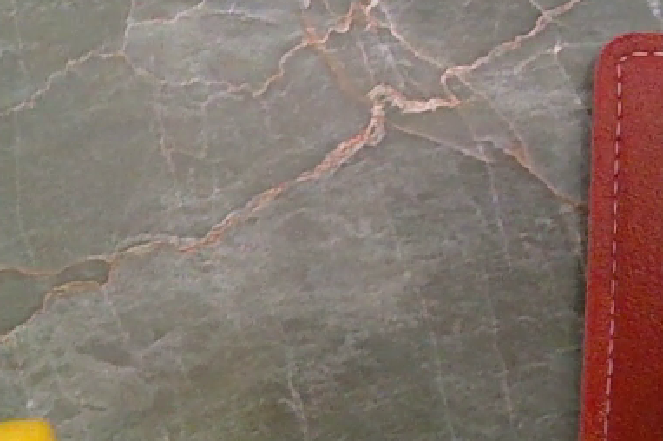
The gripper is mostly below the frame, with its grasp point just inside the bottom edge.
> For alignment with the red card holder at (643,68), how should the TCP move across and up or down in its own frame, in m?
In the tool frame, pointing the fingers straight at the red card holder at (643,68) calls for a shift of 0.039 m to the right and 0.042 m up.
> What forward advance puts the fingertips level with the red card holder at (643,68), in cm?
The approach-axis offset between the TCP and the red card holder at (643,68) is 3.5 cm.
